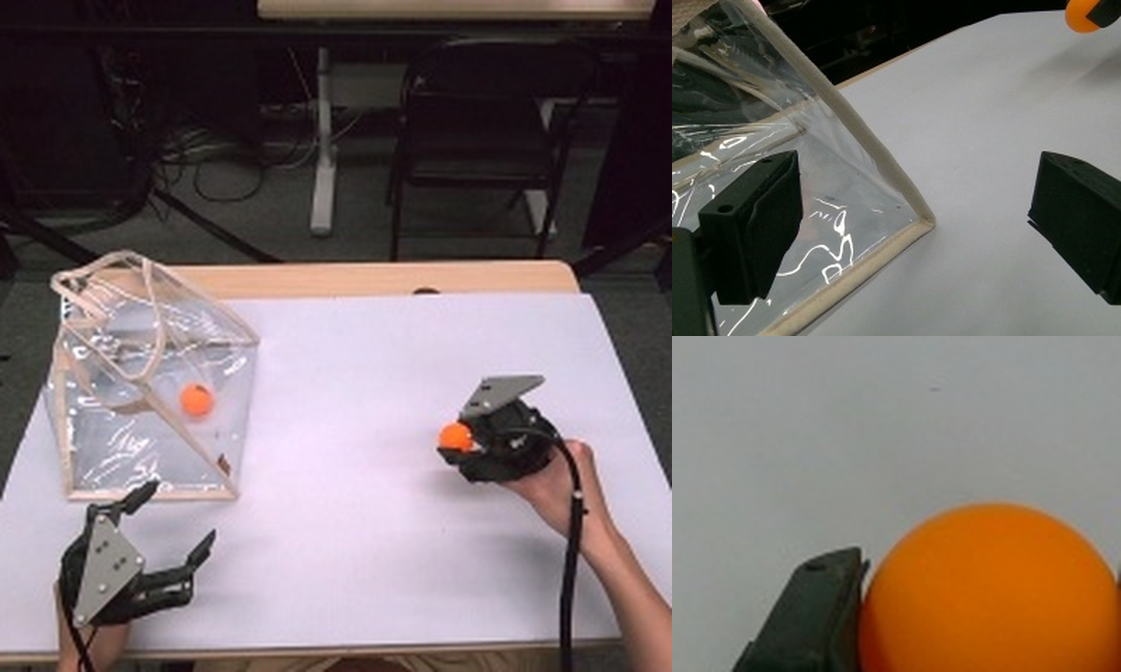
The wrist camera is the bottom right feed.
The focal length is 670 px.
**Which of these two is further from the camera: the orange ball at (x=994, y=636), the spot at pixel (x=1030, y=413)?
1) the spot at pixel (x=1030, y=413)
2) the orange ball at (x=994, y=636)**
1

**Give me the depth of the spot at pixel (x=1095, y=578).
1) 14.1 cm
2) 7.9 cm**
2

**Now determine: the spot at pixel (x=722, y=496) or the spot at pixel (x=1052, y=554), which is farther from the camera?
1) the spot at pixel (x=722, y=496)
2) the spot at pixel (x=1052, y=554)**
1

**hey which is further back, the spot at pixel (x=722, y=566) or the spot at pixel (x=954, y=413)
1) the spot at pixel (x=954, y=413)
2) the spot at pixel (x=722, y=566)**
1

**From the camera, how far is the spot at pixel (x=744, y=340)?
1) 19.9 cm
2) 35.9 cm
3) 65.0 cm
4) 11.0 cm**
1

